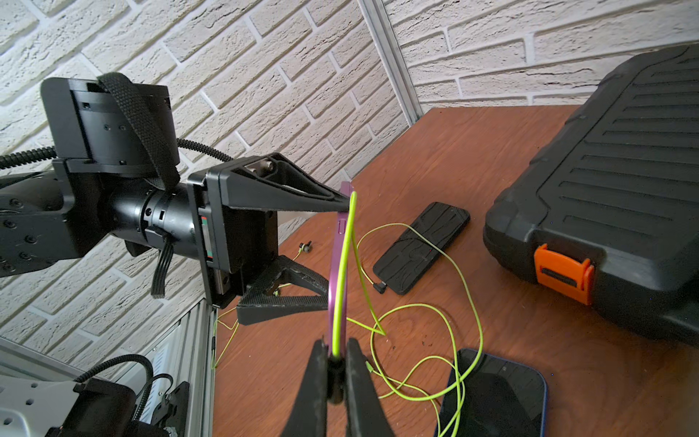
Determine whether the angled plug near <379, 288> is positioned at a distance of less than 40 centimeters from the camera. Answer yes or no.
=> yes
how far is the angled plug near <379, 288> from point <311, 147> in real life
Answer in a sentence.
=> The distance separating point <311, 147> and the angled plug near <379, 288> is roughly 40.4 centimeters.
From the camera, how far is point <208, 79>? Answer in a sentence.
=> Judging by eye, point <208, 79> is 50.1 centimeters from the camera.
